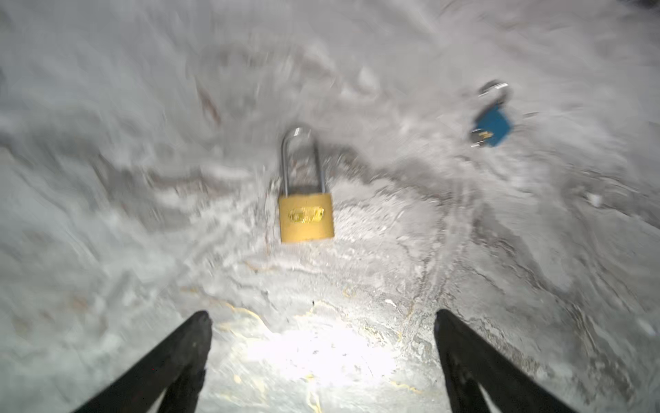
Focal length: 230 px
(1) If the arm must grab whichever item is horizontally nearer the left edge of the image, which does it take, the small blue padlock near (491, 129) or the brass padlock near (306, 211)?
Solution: The brass padlock
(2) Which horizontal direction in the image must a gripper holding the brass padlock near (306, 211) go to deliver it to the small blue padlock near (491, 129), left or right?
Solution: Right
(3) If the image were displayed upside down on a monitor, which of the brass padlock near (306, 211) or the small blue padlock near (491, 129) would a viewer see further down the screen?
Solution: The small blue padlock
